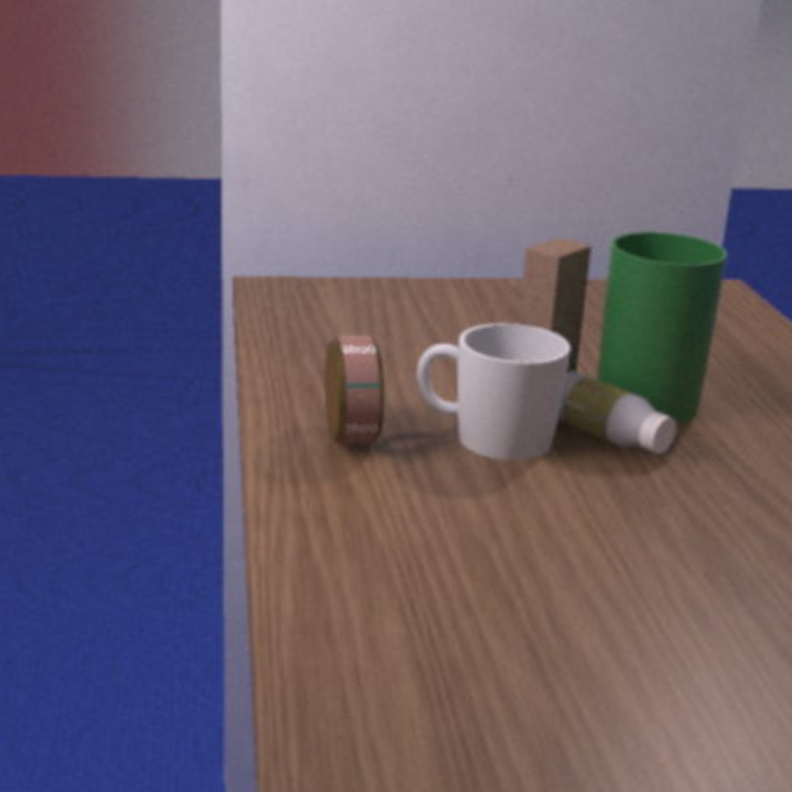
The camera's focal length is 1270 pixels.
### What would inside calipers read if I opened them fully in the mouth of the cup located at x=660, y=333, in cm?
Roughly 8.9 cm

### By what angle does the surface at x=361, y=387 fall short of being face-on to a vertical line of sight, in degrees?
Roughly 64 deg

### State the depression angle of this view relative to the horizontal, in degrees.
Roughly 23 deg

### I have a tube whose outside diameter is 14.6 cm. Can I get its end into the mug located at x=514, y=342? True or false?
False

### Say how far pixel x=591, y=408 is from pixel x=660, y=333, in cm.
Roughly 8.5 cm

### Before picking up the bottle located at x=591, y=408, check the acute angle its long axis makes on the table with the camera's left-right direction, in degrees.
Roughly 47 deg

